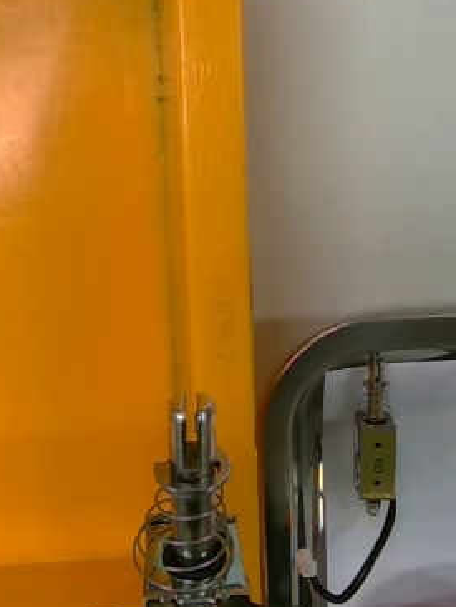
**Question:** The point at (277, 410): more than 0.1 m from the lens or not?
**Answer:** yes

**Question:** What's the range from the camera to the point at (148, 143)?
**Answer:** about 0.223 m

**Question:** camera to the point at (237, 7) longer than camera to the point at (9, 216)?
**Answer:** no

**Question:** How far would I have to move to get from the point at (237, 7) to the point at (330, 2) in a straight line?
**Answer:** about 0.078 m

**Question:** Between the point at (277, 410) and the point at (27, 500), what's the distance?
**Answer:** about 0.103 m

